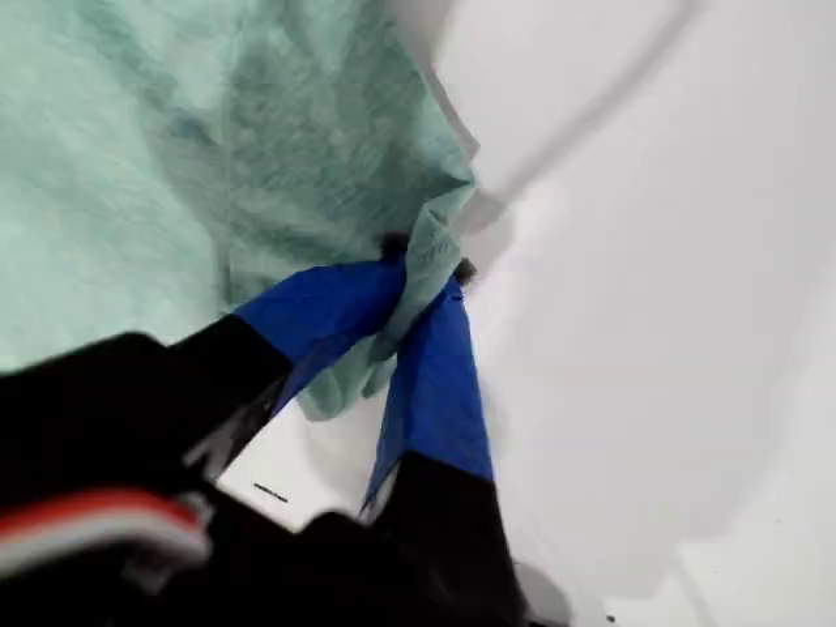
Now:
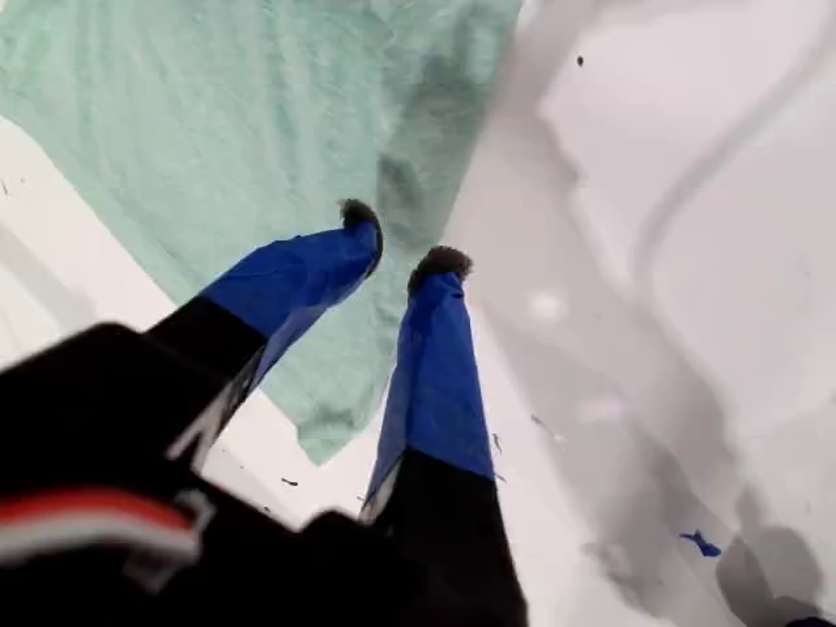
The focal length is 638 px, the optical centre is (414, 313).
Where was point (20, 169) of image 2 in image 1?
out of view
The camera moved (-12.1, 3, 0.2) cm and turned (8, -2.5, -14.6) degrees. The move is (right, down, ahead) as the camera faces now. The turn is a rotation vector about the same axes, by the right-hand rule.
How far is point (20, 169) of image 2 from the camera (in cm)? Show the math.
In image 1: out of view, so can't triangulate
Estimated depth ≈ 35.8 cm
